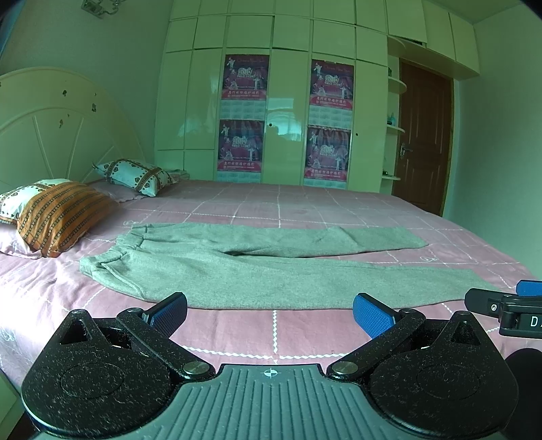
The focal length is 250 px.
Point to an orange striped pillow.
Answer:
(58,213)

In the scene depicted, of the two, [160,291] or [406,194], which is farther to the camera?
[406,194]

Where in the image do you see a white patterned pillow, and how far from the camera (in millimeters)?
(136,173), 1073 millimeters

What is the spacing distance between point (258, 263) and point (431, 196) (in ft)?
9.865

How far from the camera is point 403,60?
6.925ft

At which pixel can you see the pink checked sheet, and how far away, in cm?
(305, 210), 96.5 cm

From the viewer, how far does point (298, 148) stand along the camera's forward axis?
2093 mm

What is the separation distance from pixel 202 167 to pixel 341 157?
123.4 cm

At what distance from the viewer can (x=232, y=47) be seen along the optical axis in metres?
1.765

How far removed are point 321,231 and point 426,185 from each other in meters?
2.628

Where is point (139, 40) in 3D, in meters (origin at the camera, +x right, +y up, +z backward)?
(-0.988, 1.483, -1.311)

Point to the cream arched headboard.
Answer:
[51, 135]

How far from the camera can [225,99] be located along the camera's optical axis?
6.362 feet

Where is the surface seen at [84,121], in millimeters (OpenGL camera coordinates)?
(-1010, 623, -1015)

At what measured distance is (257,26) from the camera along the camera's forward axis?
1687 mm

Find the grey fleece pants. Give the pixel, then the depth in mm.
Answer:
(271, 271), 496 mm

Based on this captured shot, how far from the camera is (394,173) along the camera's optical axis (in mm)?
2558

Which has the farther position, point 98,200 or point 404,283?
point 98,200

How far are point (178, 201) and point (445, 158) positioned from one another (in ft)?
10.199

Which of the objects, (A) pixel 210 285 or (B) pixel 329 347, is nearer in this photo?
(B) pixel 329 347

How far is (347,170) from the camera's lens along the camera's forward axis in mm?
2155

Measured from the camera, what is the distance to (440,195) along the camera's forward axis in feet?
8.772
